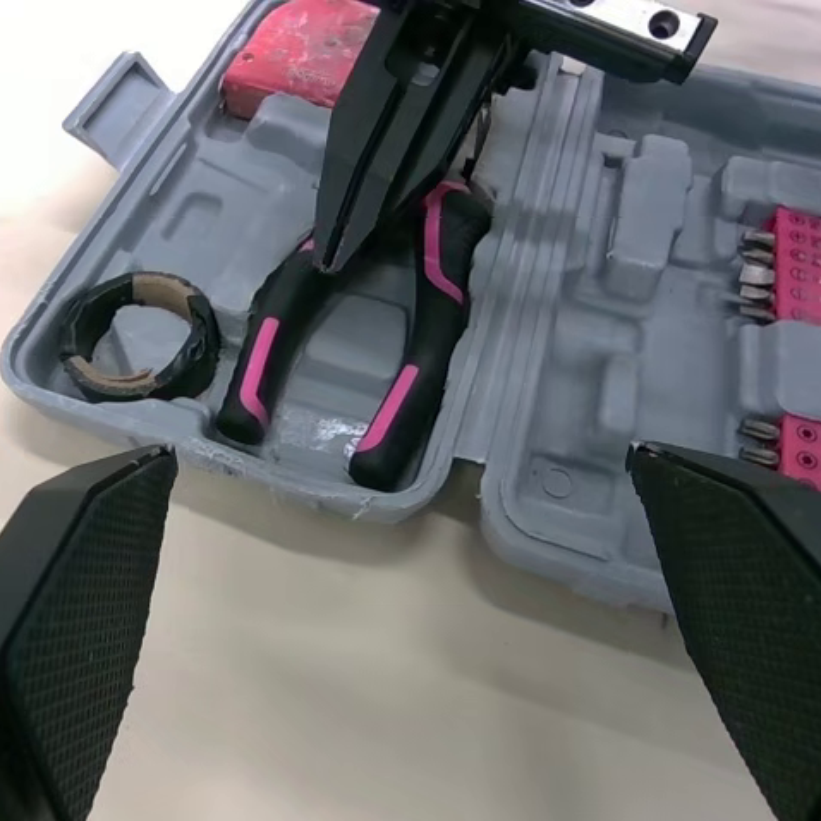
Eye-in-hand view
Tell me whether the pliers at (450, 224) is left or right of the black tape roll at (188, 375) in the image.
Answer:
right
Is the black tape roll at (188, 375) small enough across to fit between gripper fingers set to 3 cm? Reply YES or NO.
Answer:
NO
Which way does the pliers at (450, 224) have to go in the picture to reach the black tape roll at (188, 375)? Up or down?
Answer:
down
